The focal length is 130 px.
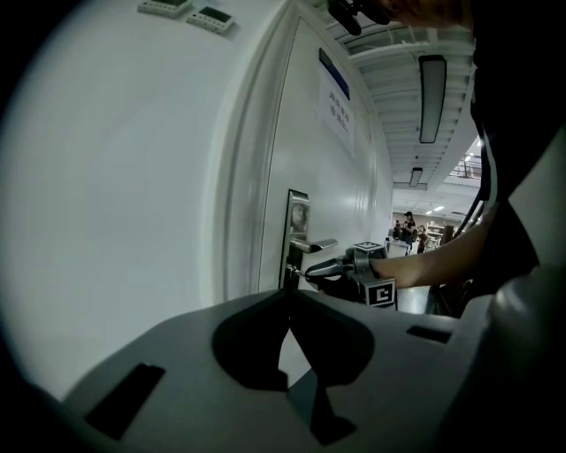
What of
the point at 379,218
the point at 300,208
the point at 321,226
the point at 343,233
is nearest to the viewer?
the point at 300,208

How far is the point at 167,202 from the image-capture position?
144 mm

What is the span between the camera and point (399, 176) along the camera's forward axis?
289.5 cm

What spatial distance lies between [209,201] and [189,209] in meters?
0.030

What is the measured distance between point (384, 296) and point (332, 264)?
0.126 meters

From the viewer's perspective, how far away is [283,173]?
11.24 inches

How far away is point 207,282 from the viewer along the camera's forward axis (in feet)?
0.608

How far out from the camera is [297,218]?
32.5cm

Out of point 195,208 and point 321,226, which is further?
point 321,226

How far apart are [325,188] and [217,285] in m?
0.397

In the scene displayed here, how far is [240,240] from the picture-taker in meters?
0.215

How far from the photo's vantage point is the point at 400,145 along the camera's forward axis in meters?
1.792

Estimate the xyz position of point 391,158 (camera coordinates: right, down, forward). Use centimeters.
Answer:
(231.9, -144.1, 229.0)

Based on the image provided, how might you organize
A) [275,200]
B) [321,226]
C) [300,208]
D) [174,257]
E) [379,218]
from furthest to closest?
[379,218], [321,226], [300,208], [275,200], [174,257]

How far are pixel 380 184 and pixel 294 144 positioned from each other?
143.3cm

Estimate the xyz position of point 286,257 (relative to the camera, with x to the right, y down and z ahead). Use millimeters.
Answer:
(2, 78, 317)

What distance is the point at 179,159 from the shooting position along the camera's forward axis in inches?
5.68

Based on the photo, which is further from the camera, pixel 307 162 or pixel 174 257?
pixel 307 162

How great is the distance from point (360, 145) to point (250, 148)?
0.754 m

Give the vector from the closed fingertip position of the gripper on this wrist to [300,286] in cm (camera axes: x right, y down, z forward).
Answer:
(3.8, 13.6, 27.7)

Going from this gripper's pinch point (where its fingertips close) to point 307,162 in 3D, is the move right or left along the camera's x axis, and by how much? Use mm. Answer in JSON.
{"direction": "right", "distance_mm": 52}

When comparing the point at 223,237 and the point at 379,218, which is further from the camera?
the point at 379,218

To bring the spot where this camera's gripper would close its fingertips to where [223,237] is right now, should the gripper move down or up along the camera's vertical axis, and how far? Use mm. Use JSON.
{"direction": "up", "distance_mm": 35}

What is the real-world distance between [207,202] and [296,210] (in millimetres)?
200

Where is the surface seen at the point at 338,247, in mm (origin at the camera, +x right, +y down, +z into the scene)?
(231, 99, 554)

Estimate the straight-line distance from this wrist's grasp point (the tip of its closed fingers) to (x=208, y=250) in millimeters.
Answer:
139

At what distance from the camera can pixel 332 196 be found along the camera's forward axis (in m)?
0.461
